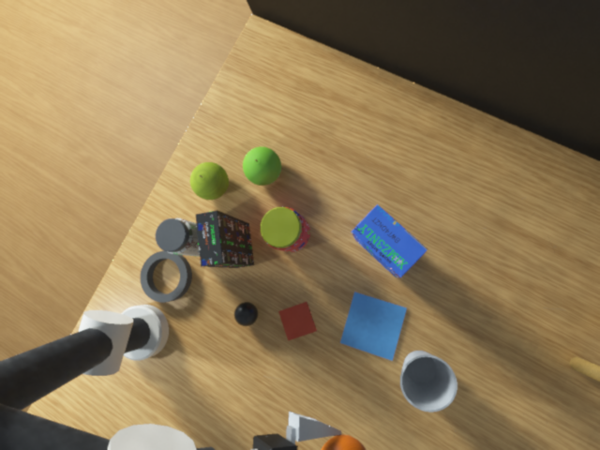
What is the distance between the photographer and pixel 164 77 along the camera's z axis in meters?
1.685

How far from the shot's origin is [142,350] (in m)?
0.794

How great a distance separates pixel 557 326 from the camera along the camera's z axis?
691mm

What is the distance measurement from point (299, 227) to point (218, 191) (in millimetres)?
201

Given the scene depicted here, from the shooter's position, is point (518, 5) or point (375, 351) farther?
point (375, 351)

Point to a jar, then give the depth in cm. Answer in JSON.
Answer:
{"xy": [178, 237], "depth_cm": 68.2}

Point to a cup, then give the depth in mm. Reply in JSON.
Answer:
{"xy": [427, 382], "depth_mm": 716}

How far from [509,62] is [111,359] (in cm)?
81.6

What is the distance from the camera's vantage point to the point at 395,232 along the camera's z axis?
601 millimetres

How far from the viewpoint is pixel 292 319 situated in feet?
2.536

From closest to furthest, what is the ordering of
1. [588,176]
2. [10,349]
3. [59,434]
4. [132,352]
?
[59,434] < [588,176] < [132,352] < [10,349]

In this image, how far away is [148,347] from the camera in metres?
0.793

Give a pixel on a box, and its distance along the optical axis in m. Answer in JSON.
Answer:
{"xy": [388, 242], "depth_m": 0.601}

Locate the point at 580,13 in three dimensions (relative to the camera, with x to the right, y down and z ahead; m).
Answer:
(0.334, -0.251, 0.464)

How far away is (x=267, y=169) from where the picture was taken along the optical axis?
0.760m

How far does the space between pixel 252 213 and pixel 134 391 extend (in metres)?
0.451

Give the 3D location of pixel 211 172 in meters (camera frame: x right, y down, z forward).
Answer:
(-0.177, -0.104, 0.777)

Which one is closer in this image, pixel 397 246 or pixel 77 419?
pixel 397 246

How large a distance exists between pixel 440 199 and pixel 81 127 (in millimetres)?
1629

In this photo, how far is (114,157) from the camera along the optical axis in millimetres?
1681
